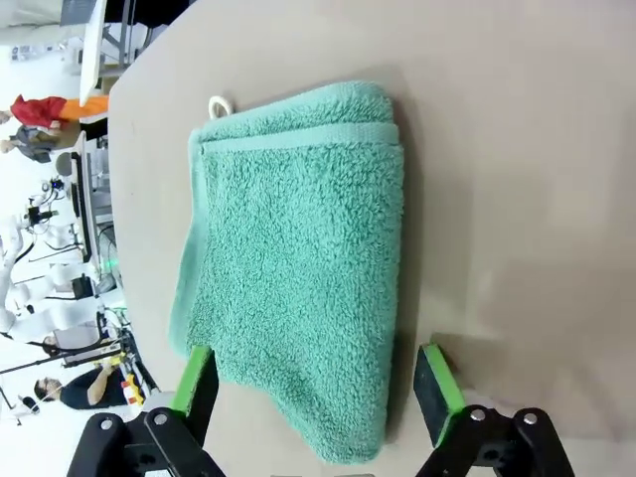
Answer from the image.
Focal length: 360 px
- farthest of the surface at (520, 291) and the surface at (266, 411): The surface at (266, 411).
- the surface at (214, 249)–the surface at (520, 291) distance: 183 millimetres.
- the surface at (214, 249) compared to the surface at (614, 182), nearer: The surface at (614, 182).
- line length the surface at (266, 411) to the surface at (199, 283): 120 millimetres.
